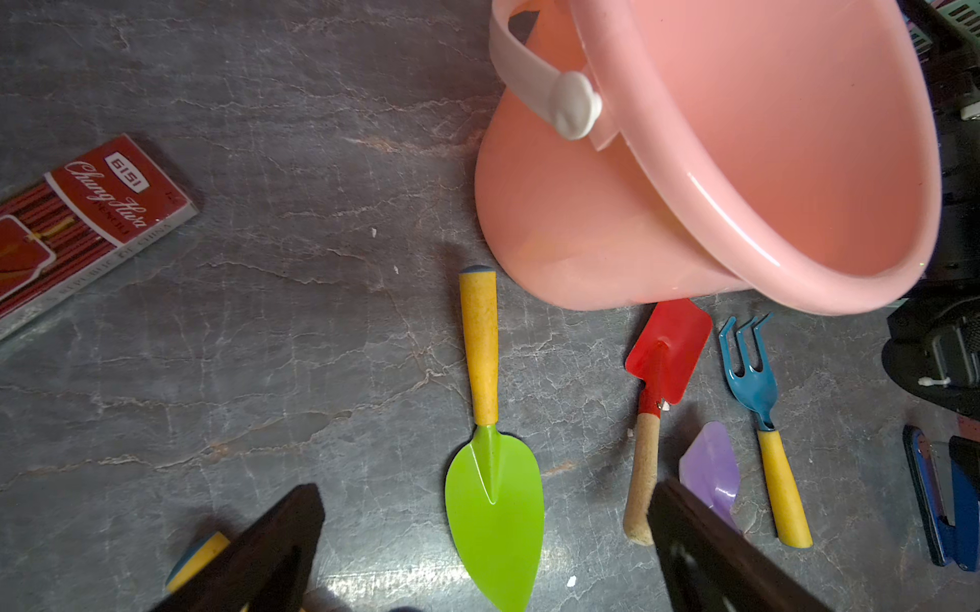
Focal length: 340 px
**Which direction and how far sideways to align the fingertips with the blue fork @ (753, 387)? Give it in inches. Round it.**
11 inches to the right

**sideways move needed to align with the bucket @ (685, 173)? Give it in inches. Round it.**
2 inches to the right

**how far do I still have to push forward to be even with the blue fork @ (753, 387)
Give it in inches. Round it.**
roughly 9 inches

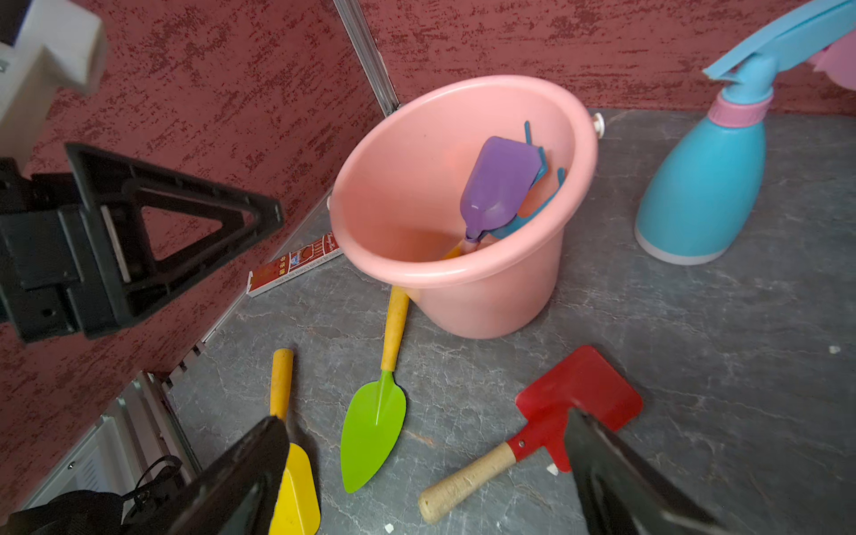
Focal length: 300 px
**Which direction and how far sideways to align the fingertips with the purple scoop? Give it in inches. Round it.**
3 inches to the right

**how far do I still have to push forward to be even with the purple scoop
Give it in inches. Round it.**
roughly 9 inches

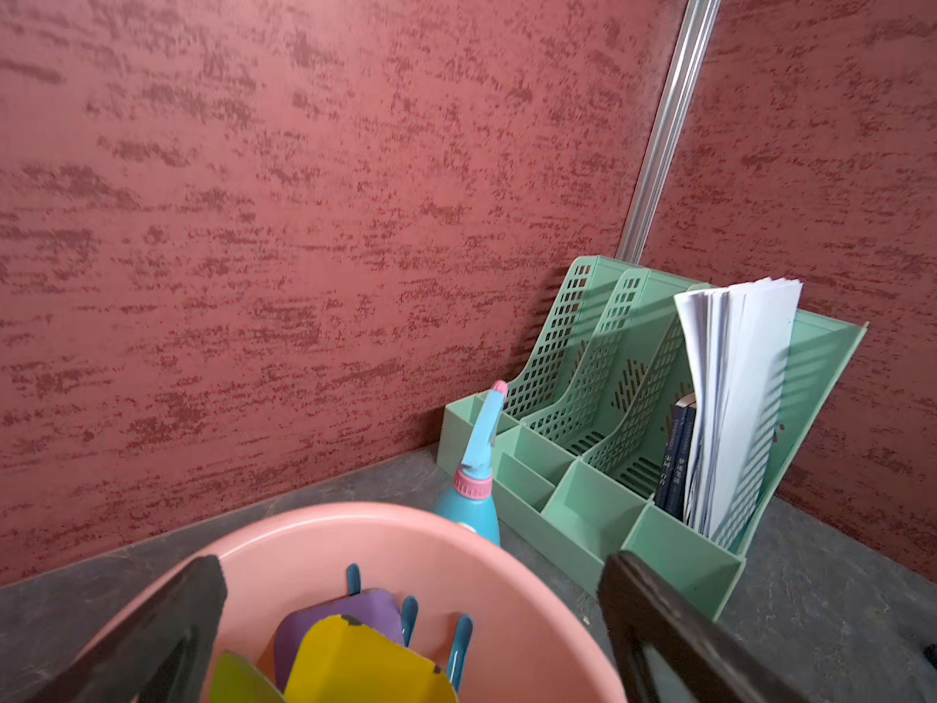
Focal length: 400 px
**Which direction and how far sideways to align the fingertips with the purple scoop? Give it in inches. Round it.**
1 inch to the left

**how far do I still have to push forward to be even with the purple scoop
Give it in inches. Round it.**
roughly 3 inches

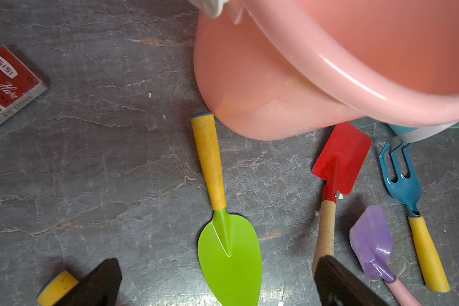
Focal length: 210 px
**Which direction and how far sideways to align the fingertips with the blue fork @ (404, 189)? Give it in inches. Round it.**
12 inches to the right

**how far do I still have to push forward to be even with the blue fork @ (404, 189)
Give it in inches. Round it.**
roughly 8 inches

